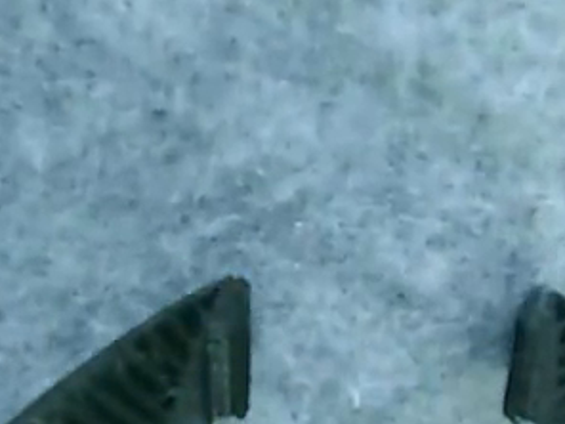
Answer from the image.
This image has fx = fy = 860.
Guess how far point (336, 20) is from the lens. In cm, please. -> 11.2
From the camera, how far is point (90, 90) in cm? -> 11.5
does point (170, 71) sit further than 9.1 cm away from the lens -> yes
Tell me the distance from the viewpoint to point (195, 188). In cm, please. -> 11.7
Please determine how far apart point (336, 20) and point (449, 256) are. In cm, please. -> 3.6
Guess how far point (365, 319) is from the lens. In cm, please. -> 12.1
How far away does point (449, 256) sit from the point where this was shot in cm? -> 11.9
